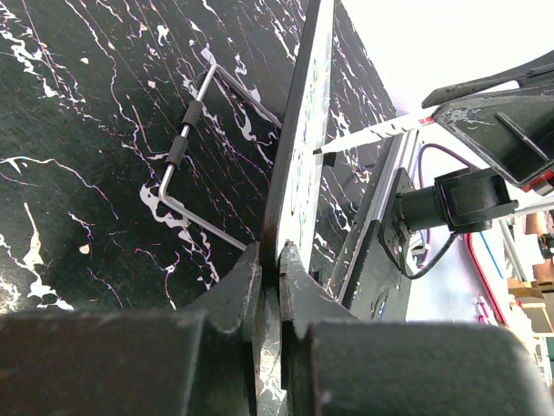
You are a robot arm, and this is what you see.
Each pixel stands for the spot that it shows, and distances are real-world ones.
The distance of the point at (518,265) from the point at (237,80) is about 1390 millimeters.
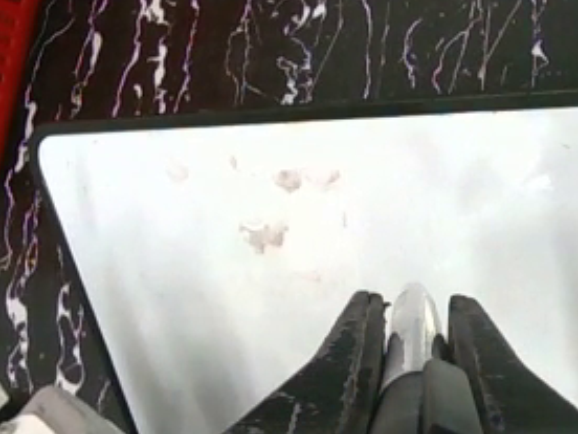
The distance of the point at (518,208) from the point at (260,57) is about 288 millimeters.
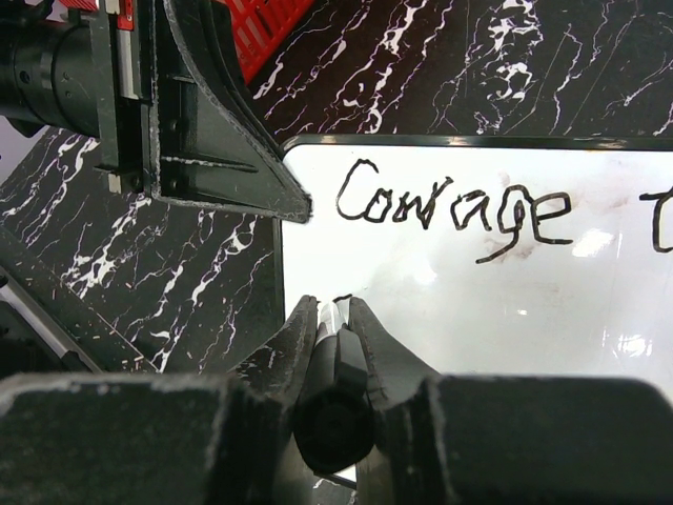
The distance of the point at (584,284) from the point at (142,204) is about 419 millimeters.
